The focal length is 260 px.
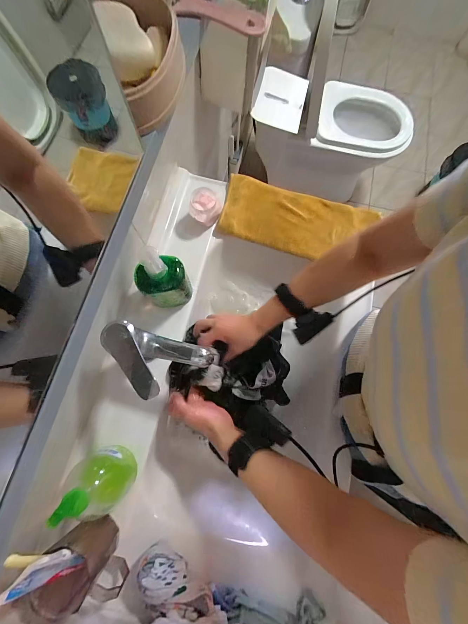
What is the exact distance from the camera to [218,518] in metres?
0.470

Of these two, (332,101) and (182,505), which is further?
(332,101)

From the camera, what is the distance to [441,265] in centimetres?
22.8

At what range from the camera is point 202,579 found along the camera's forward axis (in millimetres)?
396

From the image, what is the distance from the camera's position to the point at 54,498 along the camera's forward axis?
1.314ft

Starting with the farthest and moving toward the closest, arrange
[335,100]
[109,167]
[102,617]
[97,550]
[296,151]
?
[296,151] → [335,100] → [109,167] → [102,617] → [97,550]

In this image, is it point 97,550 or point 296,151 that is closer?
point 97,550

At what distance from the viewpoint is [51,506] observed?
393mm

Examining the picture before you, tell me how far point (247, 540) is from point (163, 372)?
32.4 cm

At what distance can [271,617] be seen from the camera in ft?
1.260

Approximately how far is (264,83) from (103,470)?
91.6 cm

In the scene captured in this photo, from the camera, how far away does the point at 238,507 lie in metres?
0.492

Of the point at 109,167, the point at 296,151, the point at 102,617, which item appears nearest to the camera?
the point at 102,617

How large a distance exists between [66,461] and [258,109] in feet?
2.808

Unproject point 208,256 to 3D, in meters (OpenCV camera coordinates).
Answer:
(-0.057, -0.126, 0.602)

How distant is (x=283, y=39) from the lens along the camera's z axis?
791 mm

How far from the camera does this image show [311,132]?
1325mm

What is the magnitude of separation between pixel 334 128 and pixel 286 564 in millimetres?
1435

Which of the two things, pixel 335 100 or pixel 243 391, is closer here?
pixel 243 391

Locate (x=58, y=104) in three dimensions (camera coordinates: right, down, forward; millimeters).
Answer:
(-888, -1052, 1342)

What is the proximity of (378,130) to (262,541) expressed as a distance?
151.2 cm

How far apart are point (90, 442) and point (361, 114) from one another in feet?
5.082

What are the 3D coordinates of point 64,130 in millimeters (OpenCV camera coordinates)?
(-924, -987, 1442)
